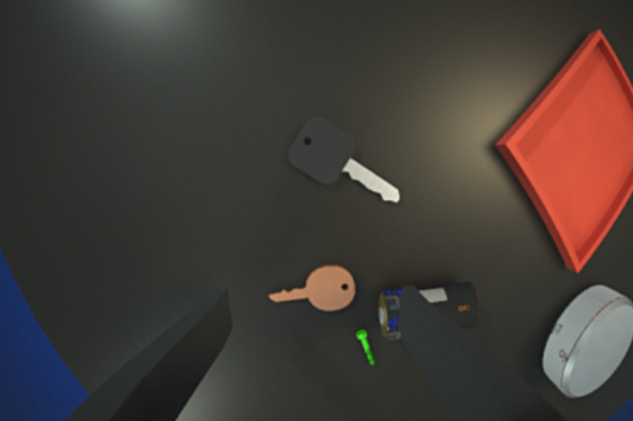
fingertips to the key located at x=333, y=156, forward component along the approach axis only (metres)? Approx. 0.028 metres.
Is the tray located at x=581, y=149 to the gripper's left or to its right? Right.
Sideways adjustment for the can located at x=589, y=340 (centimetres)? Right by 17.8 centimetres.
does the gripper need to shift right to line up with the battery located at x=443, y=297 Yes.
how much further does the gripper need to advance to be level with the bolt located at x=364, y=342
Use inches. Approx. 0.9 inches.
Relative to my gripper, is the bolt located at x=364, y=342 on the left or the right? Right.
